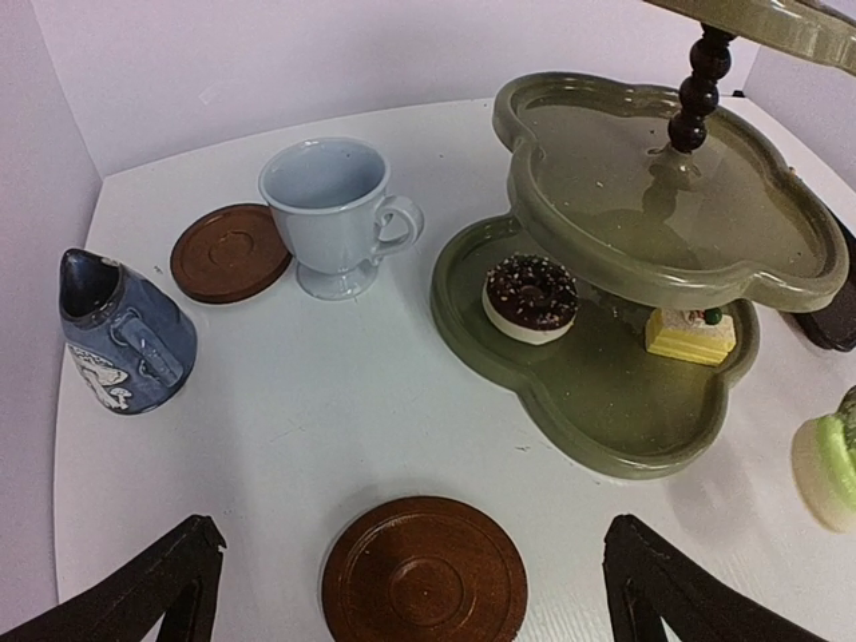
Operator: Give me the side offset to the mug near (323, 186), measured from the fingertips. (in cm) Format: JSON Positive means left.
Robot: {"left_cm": 6.8}
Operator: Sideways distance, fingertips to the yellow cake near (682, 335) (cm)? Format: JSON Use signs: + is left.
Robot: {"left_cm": -19.3}
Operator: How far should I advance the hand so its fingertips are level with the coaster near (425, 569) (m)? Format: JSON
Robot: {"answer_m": 0.077}
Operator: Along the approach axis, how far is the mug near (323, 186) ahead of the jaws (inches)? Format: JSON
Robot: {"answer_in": 10.6}
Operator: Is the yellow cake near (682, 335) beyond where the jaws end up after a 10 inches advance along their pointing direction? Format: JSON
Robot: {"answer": false}
